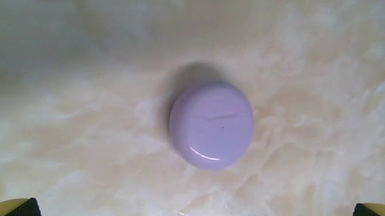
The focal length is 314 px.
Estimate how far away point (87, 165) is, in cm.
15.8
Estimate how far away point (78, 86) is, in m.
0.154
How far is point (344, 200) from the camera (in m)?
0.240
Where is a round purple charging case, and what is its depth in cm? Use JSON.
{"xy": [211, 125], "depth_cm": 16.4}
